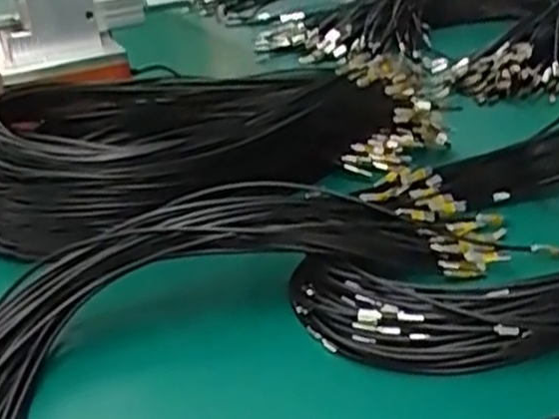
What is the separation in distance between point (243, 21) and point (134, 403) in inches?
43.88

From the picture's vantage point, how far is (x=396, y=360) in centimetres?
52.5

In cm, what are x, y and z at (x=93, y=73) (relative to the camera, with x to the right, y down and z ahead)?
(-22.7, -16.6, 94.2)

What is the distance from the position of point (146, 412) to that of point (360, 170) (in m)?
0.36

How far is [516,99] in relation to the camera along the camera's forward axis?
998 millimetres

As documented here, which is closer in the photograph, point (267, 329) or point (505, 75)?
point (267, 329)

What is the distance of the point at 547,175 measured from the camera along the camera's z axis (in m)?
0.74

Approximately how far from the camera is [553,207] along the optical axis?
71.7 centimetres

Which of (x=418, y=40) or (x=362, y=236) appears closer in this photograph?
(x=362, y=236)

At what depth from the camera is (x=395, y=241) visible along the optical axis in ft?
1.99

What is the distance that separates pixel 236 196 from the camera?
2.041ft

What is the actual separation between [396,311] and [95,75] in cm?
57.8

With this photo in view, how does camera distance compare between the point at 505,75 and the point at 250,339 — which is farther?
the point at 505,75

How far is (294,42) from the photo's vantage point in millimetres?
1279

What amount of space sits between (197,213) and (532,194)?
32.7 cm

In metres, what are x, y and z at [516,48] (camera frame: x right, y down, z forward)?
(0.316, -0.215, 1.011)

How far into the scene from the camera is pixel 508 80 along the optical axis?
100.7 cm

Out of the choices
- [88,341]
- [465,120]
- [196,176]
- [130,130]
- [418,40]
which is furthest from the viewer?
[418,40]

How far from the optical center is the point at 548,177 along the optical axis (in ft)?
2.41

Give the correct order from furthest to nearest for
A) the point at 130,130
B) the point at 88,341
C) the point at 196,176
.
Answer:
the point at 130,130 > the point at 196,176 > the point at 88,341

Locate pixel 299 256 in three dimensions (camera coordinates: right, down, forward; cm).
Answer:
(1.6, 3.8, 61.3)

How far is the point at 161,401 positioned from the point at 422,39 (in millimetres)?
832

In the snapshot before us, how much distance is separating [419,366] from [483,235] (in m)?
0.18
